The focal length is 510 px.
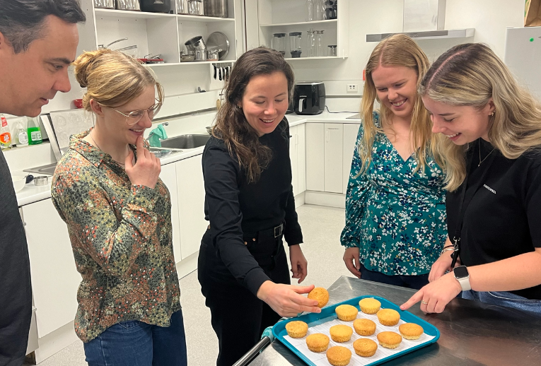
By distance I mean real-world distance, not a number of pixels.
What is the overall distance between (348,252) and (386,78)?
2.19 feet

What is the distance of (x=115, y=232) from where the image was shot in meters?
1.27

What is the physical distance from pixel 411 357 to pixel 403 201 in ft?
2.28

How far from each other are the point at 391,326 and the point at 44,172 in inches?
93.8

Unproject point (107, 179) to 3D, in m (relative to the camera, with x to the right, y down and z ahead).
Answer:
(-0.43, -0.01, 1.32)

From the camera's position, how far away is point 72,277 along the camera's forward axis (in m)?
2.68

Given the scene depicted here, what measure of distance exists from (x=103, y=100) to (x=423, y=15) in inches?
168

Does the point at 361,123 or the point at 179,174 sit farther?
the point at 179,174

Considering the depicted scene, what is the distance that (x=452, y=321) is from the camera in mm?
1367

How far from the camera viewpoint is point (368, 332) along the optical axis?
1284mm

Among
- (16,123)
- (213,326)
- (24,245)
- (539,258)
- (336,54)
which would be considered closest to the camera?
(24,245)

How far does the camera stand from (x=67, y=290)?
266 centimetres

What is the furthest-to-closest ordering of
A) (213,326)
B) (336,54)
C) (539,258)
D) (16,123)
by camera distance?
(336,54)
(16,123)
(213,326)
(539,258)

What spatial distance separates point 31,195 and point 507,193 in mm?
2074

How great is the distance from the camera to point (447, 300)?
4.31 ft

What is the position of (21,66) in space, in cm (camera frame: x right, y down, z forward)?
(-48, -22, 95)

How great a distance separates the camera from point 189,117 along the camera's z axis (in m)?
4.49

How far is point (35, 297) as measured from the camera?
2.48 m

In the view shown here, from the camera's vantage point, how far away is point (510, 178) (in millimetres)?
1310

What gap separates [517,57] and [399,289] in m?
3.41

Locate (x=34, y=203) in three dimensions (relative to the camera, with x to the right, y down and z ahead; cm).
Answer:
(-115, 10, 242)

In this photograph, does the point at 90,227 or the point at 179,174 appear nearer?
the point at 90,227

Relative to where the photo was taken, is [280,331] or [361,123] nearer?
[280,331]
